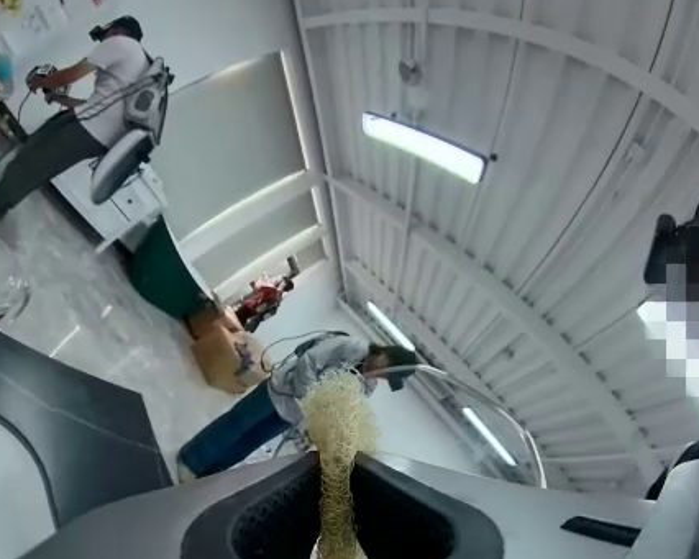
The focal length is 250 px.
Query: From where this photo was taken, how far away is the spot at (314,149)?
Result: ~327.2 cm.
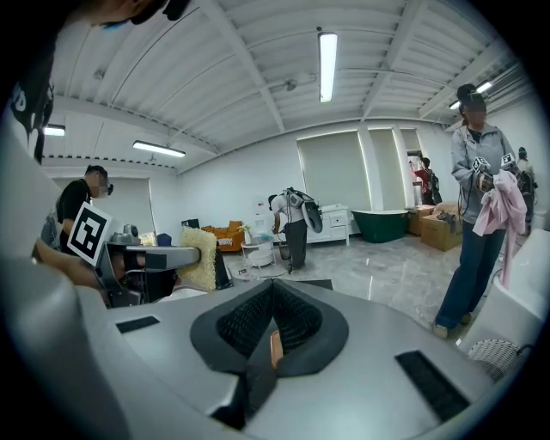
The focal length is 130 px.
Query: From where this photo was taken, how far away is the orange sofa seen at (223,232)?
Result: ~325.0 cm.
